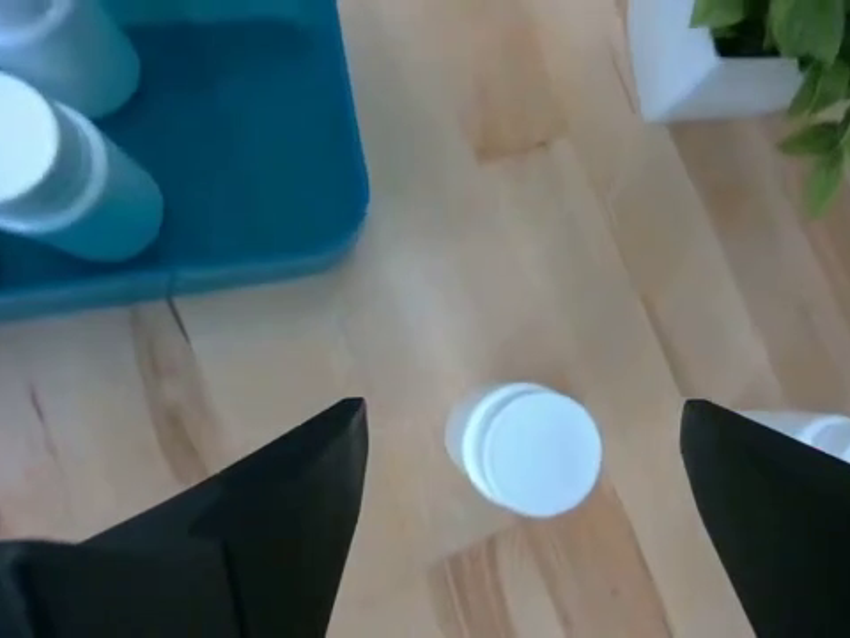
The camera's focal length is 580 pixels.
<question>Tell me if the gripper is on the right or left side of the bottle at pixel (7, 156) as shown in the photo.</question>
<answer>right</answer>
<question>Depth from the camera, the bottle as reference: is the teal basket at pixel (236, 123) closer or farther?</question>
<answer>farther</answer>
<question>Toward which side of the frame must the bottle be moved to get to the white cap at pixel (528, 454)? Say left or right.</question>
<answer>right</answer>
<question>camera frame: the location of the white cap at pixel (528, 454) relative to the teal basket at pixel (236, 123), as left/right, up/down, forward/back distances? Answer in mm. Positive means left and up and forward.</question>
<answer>-111, -117, -64</answer>
